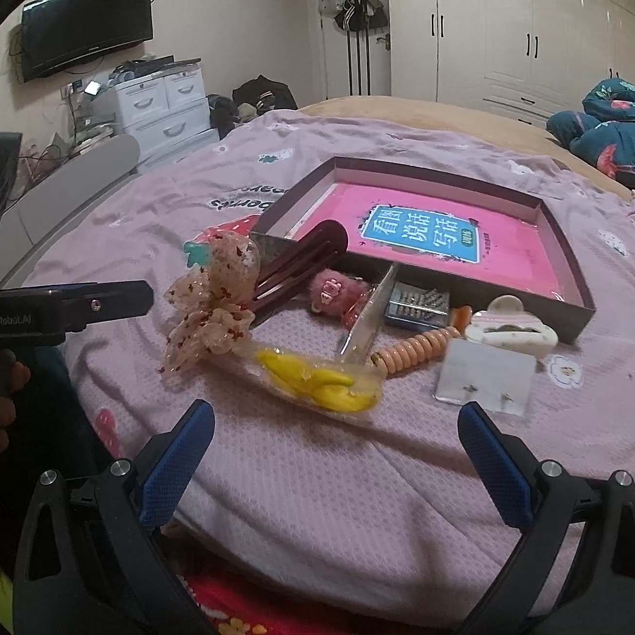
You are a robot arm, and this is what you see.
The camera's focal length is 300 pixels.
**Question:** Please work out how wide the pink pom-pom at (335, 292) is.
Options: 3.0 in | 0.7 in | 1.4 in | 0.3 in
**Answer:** 1.4 in

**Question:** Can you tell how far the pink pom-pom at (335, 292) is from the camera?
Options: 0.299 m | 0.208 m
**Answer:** 0.208 m

